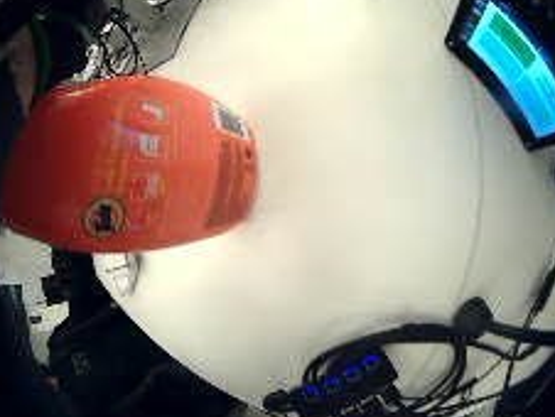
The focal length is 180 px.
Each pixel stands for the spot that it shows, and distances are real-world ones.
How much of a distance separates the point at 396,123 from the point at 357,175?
50 millimetres

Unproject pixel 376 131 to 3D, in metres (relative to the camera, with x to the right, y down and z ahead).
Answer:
(0.075, -0.056, 0.120)

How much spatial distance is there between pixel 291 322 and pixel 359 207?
0.401 ft

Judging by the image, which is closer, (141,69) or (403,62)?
(403,62)

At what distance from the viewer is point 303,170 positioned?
148mm

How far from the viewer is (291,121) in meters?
0.148

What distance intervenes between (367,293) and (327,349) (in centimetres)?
7.2

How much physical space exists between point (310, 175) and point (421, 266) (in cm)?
11.1

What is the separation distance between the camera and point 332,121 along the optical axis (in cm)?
13.4

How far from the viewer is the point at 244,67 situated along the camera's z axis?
0.537 feet

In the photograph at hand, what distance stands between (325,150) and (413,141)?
6.8 centimetres

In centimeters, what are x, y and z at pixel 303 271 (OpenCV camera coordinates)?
(2.2, 5.3, 15.3)

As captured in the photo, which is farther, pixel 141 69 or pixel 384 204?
pixel 141 69

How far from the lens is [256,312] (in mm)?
176

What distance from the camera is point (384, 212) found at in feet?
0.405

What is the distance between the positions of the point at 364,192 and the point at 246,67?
174 millimetres

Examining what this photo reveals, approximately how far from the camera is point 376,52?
0.111 metres

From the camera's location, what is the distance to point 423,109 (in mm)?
102

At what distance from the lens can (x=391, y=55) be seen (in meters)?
0.106

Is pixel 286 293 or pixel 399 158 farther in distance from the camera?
pixel 286 293

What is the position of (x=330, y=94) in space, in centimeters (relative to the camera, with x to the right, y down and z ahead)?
(4.5, -9.4, 13.3)
